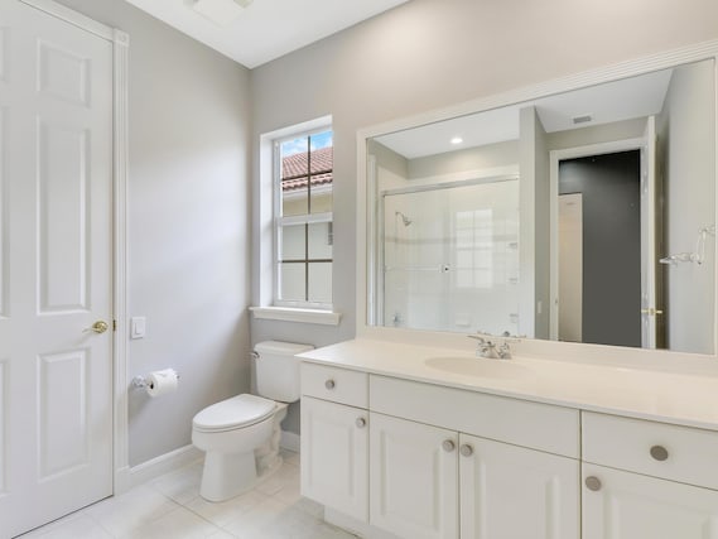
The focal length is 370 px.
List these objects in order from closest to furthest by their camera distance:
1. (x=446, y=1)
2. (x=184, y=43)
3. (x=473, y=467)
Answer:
(x=473, y=467)
(x=446, y=1)
(x=184, y=43)

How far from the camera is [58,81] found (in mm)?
1754

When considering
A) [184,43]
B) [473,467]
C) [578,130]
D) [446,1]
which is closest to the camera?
[473,467]

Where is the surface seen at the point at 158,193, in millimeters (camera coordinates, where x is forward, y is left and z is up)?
(2152, 1183, 445)

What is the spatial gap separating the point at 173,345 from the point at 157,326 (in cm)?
16

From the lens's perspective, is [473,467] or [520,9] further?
[520,9]

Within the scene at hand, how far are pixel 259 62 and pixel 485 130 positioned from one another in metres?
1.74

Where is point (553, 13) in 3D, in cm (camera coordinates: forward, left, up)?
(163, -85, 113)

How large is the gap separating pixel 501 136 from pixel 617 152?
1.59ft

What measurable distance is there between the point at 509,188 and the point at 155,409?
90.4 inches

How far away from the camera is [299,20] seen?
2168 mm

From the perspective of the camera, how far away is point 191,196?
2319mm

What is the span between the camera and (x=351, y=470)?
1.58m

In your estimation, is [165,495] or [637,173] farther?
[165,495]

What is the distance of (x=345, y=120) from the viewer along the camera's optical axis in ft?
7.41

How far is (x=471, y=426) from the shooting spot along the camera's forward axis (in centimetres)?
131

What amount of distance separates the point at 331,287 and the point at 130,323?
1182 mm

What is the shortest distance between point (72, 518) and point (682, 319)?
2819 mm

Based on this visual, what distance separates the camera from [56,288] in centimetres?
175

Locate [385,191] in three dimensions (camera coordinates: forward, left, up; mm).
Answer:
(2141, -154, 454)

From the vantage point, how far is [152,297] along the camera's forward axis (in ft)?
6.99

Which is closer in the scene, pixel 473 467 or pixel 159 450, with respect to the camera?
pixel 473 467

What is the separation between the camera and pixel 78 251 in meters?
1.83
